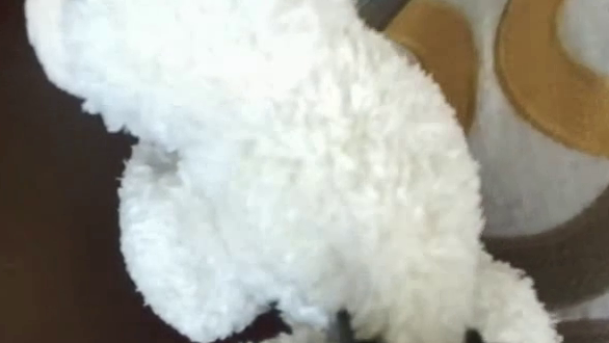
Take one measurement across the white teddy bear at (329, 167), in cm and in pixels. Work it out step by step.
Physical size ≈ 8.0 cm
Edge pixels: (141, 296), (441, 91)
Size in the image = sqrt((441 - 141)^2 + (296 - 91)^2) = 363 px
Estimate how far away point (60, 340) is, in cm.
30.3
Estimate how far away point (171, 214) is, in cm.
17.0
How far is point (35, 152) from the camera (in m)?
0.32
